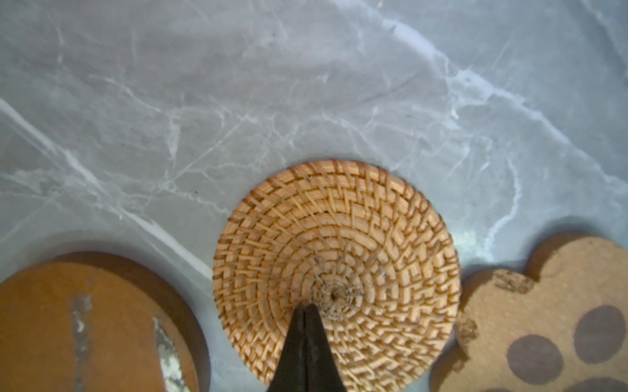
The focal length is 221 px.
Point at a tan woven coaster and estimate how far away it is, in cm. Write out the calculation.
Position in the image: (357, 237)
Edge pixels: (212, 276), (460, 276)
Apparent size = 460 − 212 = 248 px
True size ≈ 10.6 cm
Distance from the camera = focal length × true size ÷ apparent size = 221 × 10.6 ÷ 248 = 9.4 cm
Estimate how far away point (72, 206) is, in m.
0.103
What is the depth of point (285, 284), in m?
0.096
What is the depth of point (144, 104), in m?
0.095
